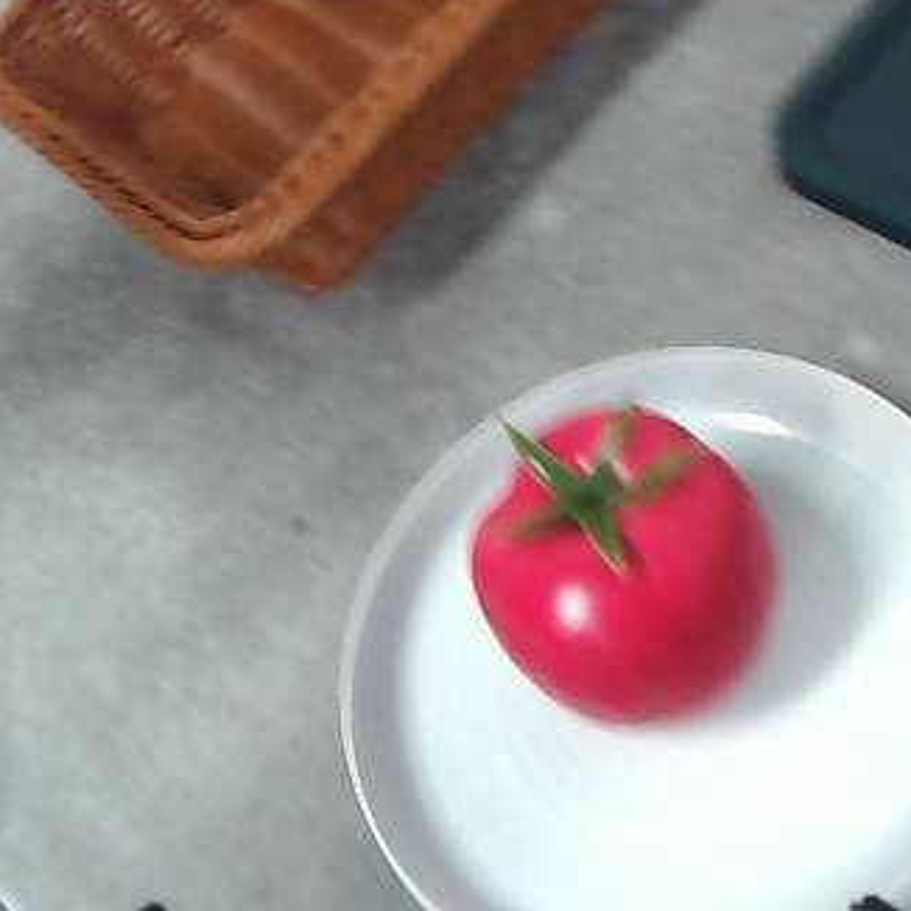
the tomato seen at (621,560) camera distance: 0.30 meters
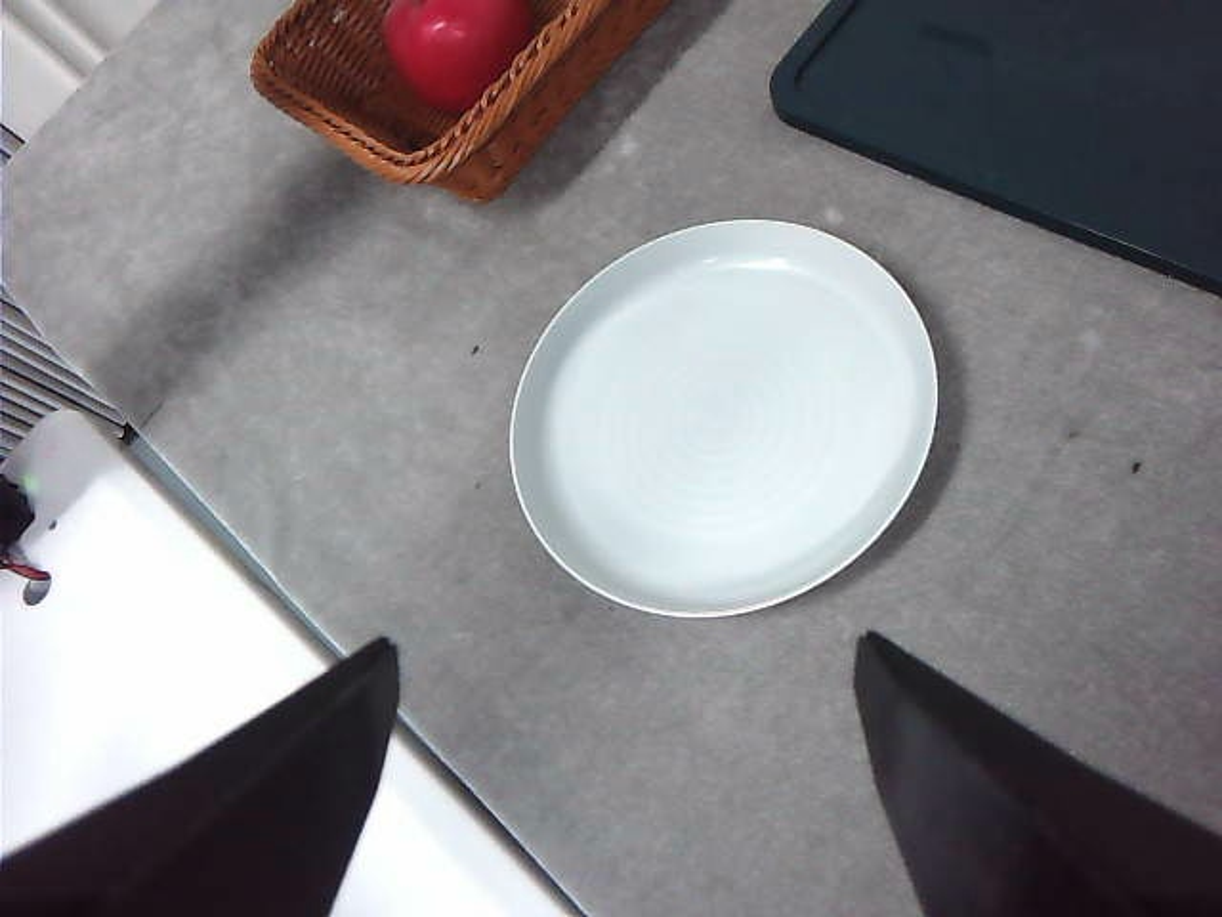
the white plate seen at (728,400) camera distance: 0.38 meters
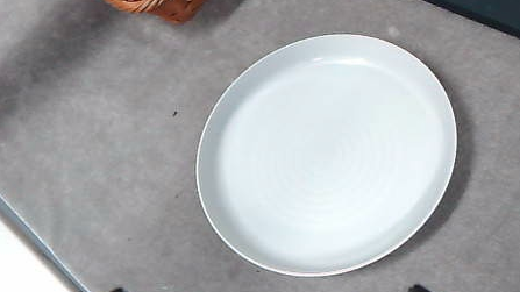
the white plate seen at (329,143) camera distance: 0.38 meters
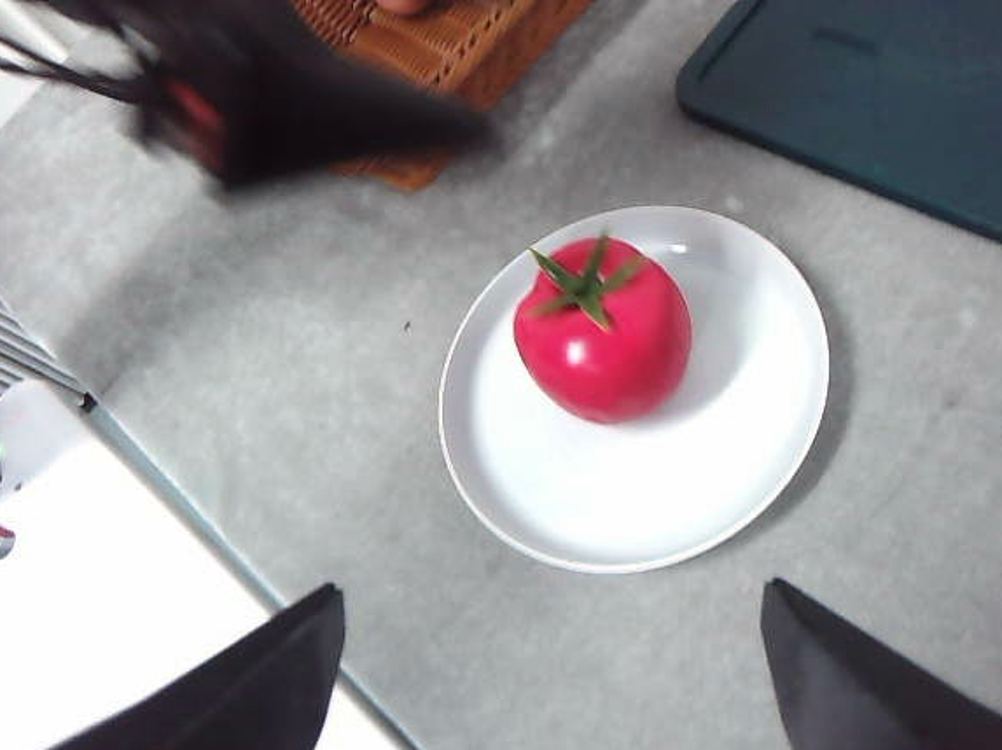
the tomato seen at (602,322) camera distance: 0.33 meters
